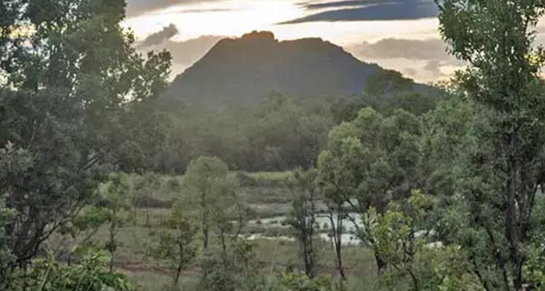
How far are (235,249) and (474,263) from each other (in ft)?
49.7

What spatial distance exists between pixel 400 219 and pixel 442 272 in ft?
7.67

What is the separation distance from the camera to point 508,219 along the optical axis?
1035cm

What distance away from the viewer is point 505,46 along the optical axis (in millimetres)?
9953

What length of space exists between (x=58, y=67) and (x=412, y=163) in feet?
39.8

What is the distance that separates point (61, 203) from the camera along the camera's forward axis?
607 inches

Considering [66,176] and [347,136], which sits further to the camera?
[347,136]

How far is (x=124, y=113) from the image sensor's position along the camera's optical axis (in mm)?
16973

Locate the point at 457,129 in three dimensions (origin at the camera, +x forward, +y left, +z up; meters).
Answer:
(18.42, -5.15, 0.43)

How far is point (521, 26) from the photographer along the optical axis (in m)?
10.2

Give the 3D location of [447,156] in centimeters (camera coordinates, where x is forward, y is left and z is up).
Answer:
(1829, -481, -29)

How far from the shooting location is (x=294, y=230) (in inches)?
1196

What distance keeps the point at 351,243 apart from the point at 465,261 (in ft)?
87.7

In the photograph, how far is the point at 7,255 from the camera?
8.31 meters

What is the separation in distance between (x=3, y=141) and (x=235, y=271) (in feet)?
41.2

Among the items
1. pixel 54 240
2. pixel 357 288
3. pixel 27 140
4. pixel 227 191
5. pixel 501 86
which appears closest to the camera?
pixel 501 86

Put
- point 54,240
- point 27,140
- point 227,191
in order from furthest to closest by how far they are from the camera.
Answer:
point 227,191
point 54,240
point 27,140

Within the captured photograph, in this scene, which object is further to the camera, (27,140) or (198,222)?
(198,222)

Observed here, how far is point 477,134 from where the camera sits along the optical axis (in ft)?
33.6

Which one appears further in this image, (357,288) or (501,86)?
(357,288)

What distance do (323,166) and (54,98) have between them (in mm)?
11723

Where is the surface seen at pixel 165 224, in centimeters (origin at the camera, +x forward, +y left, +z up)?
(3264, 530, -388)

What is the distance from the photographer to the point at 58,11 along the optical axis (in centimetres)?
1664
